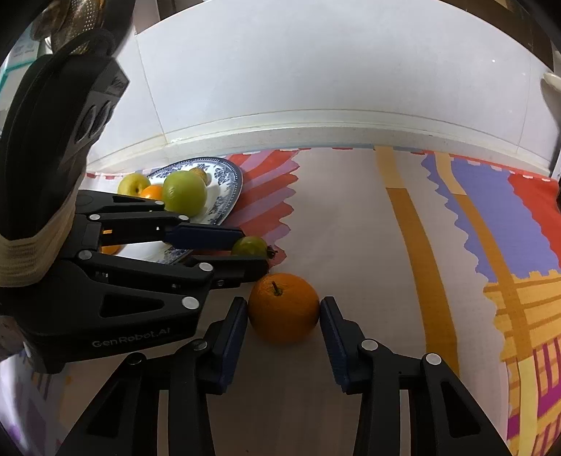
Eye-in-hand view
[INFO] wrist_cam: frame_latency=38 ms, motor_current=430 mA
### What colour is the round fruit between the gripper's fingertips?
The fruit is orange.

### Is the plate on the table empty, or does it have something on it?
It has fruit on it.

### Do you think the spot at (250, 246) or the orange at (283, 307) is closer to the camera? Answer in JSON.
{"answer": "orange"}

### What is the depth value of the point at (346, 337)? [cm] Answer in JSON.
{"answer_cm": 7.6}

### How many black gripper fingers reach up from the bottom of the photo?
Two black gripper fingers reach up from the bottom.

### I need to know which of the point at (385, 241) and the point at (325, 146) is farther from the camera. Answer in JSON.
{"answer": "point at (325, 146)"}

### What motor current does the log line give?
430 mA

